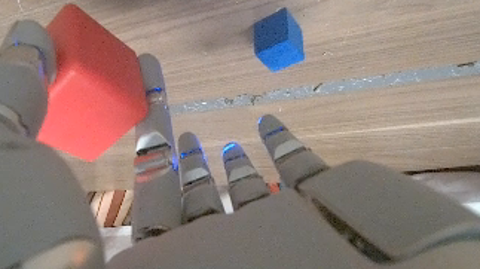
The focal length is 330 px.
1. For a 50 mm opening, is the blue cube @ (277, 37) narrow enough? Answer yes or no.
Yes.
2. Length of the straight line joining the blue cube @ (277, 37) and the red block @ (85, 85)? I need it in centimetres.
Roughly 13.6 cm in a straight line.
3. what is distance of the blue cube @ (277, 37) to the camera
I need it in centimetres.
21.5 cm, roughly.
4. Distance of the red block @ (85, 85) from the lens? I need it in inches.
It's 5.0 in away.
